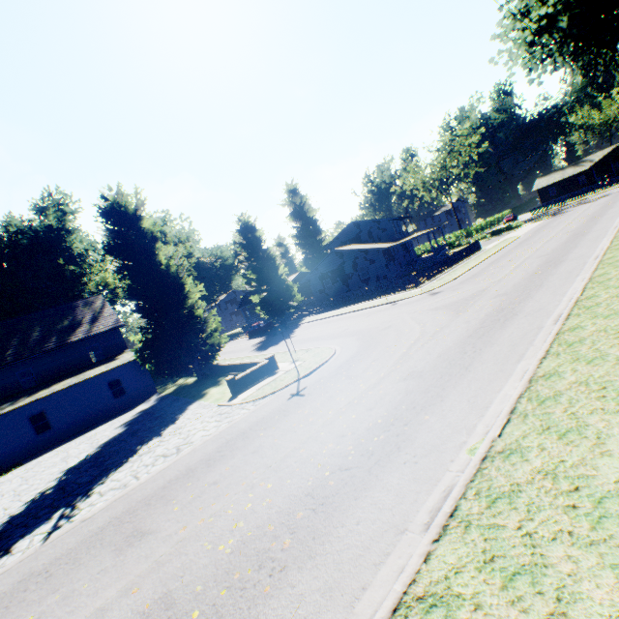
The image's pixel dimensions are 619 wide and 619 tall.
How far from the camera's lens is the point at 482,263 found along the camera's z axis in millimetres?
26281

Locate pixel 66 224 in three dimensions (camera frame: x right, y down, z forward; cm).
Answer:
(-3053, -1062, 3884)

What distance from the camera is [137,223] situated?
23.4m

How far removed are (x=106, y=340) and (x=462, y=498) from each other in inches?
1301

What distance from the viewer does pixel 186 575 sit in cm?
532

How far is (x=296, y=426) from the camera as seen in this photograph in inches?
370

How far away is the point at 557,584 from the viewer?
3.14 m

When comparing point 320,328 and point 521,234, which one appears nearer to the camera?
point 320,328

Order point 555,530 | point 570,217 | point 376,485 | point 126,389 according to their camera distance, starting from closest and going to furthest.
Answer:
point 555,530, point 376,485, point 126,389, point 570,217

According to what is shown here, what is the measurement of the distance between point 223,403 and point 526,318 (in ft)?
42.4

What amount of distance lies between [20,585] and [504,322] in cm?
1513

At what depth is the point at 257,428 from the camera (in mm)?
10320

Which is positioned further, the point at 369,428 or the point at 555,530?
the point at 369,428

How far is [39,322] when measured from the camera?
1161 inches

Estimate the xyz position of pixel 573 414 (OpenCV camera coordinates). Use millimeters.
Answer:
(4527, 1803, 5316)

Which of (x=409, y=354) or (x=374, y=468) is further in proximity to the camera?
(x=409, y=354)

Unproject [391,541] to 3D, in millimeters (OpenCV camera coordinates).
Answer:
(1180, 3345, 4469)

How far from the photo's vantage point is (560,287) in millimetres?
12352

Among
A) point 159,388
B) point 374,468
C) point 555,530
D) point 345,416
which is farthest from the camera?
point 159,388

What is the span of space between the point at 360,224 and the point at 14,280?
43110 millimetres

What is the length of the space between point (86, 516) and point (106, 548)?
2.70 meters

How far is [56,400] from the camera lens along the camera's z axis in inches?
900

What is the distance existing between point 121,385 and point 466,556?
28.2 meters
